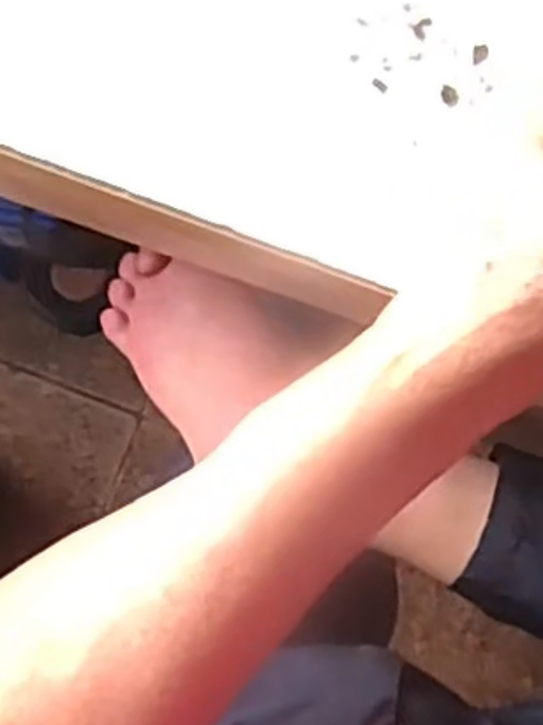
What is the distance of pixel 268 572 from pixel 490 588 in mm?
278

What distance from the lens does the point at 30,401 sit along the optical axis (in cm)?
111.4

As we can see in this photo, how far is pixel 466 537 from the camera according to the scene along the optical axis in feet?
1.81

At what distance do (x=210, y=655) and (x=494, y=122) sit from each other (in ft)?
0.70

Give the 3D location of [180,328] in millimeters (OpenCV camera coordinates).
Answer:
(-51, -18, 575)

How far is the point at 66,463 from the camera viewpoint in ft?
3.60

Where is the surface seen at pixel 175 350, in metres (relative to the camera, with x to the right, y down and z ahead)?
(-0.054, -0.006, 0.575)

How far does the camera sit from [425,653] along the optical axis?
601mm

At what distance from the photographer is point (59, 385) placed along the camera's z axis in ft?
3.66

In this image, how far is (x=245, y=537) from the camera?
0.30 m

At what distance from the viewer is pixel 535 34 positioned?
38.6cm

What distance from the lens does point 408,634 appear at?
0.60m

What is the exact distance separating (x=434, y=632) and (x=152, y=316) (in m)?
0.25

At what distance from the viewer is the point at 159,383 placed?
0.58 m

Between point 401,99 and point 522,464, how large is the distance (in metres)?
0.25

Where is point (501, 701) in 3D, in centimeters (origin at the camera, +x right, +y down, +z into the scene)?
(13.6, 20.0, 58.6)

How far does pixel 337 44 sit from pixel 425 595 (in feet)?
1.15
